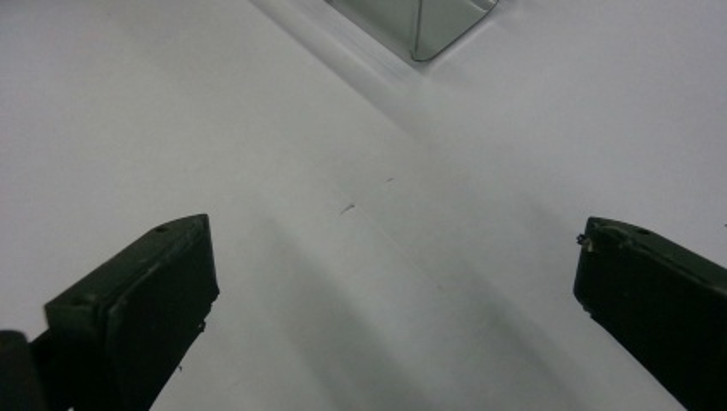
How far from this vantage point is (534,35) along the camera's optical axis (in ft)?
0.535

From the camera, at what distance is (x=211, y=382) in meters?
0.118

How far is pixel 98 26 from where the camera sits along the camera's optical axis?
18.3 centimetres

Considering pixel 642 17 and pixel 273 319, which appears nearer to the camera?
pixel 273 319

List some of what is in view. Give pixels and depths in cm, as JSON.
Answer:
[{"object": "box", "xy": [429, 21], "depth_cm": 17.0}]

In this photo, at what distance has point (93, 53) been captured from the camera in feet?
0.577

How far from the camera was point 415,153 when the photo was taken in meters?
0.145

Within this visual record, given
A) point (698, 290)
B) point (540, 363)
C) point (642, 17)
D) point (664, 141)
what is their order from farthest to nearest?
point (642, 17), point (664, 141), point (540, 363), point (698, 290)

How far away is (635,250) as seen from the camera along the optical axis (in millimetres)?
74

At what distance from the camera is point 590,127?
14.4 cm

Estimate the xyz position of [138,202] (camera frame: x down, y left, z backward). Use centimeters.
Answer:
(-0.1, 8.7, -14.4)

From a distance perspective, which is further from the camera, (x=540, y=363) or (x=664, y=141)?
(x=664, y=141)

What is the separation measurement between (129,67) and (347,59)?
10.1cm

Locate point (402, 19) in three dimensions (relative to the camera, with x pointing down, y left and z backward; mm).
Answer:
(-85, -18, -171)

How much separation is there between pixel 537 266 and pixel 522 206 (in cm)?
2.2

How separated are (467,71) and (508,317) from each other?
10.1cm

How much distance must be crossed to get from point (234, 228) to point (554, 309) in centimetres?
11.4

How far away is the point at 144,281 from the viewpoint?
6.0 centimetres
